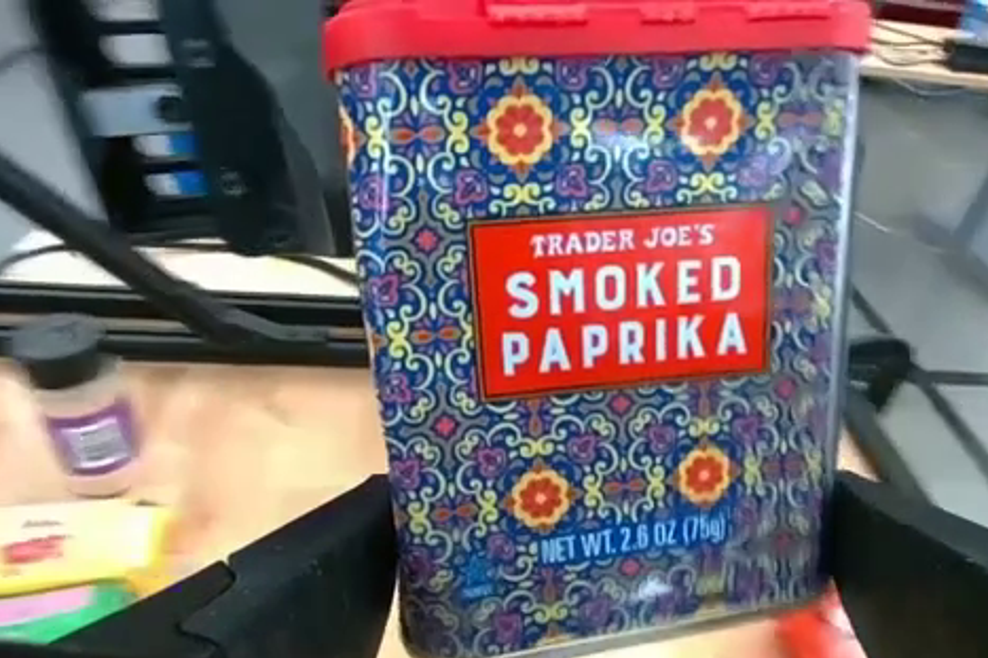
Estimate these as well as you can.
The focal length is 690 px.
tool tip to the smoked paprika tin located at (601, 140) - 5.6 cm
the purple-labelled bottle depth - 26.6 cm
sideways offset of the purple-labelled bottle from fingertips - left 19.3 cm
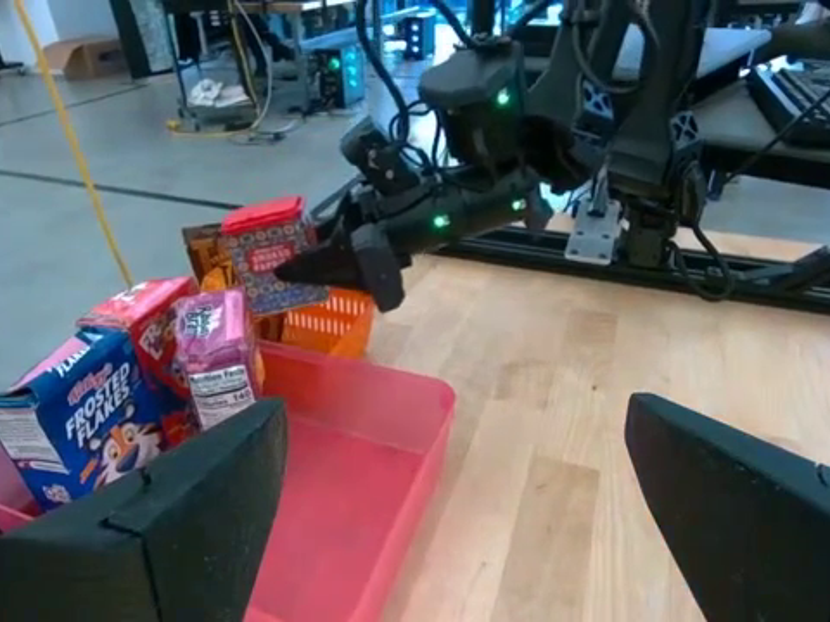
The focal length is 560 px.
tool tip to the cereal box located at (73, 420) - 27.7 cm
the red lid located at (280, 209) depth - 42.5 cm
sideways offset of the red lid located at (280, 209) from fingertips - left 10.4 cm
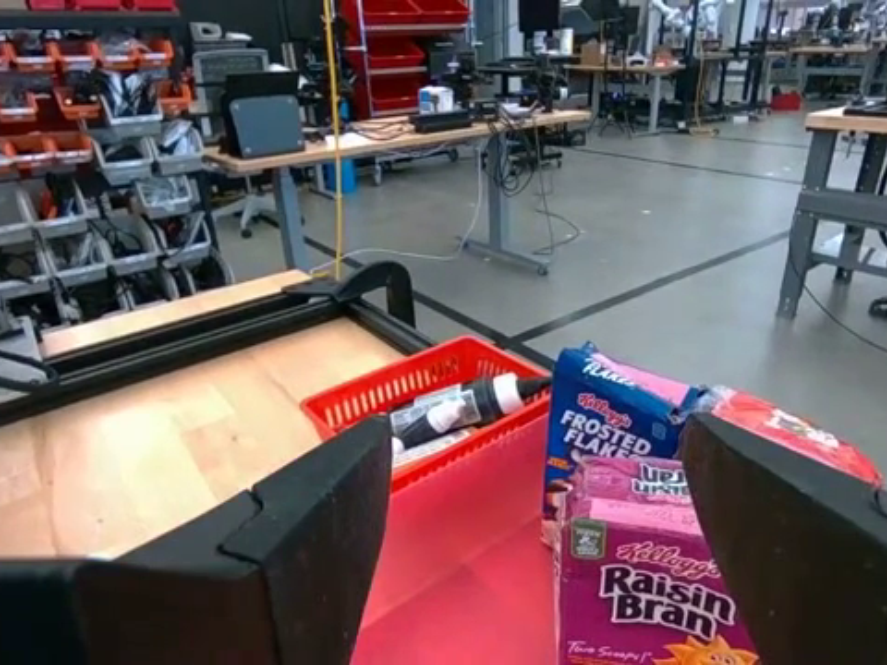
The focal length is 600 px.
tool tip to the pink Raisin Bran box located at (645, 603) - 13.9 cm
